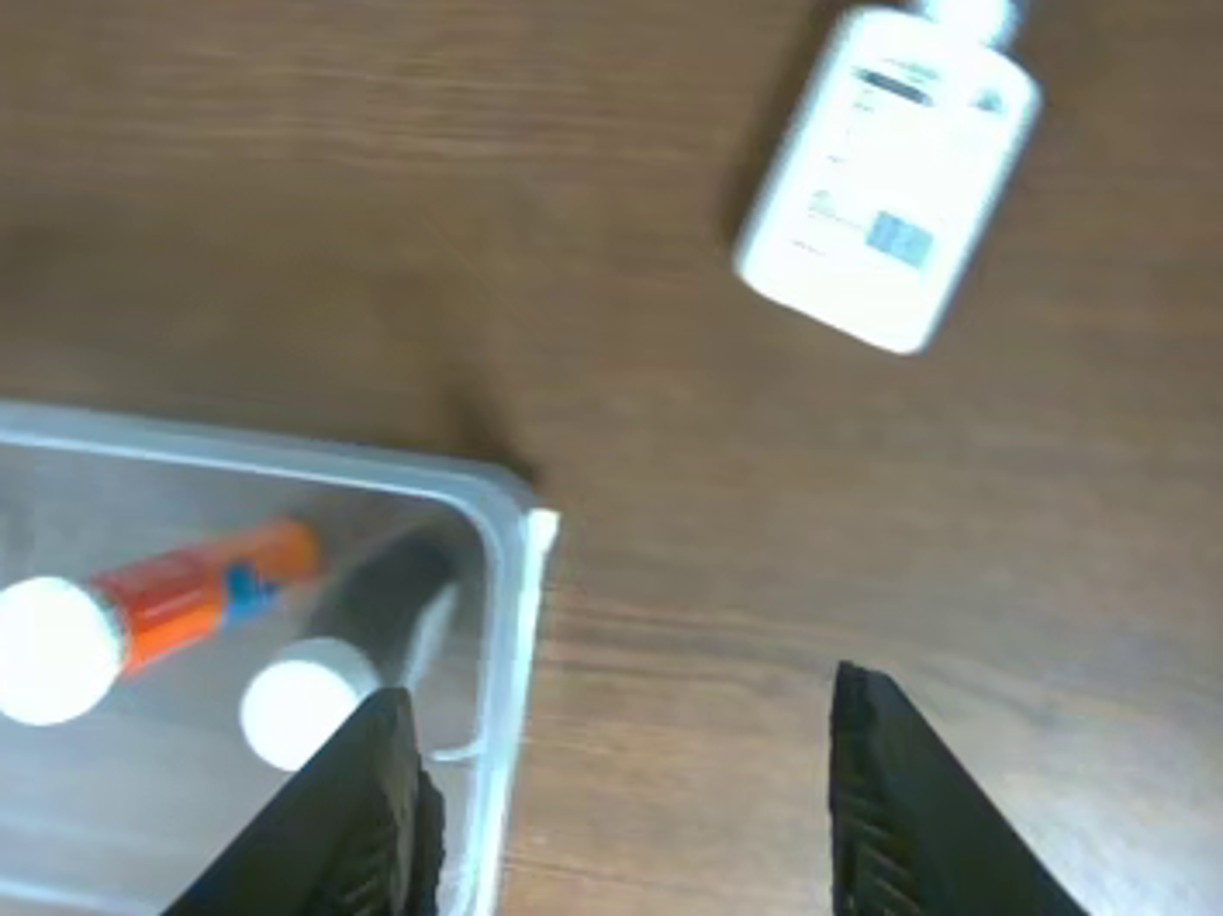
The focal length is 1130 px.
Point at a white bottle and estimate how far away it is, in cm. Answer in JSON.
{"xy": [913, 119], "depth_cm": 34.3}
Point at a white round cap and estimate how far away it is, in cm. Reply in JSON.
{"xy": [46, 630], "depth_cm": 26.6}
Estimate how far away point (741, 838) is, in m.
0.387
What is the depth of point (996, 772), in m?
0.375
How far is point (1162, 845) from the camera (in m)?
0.369
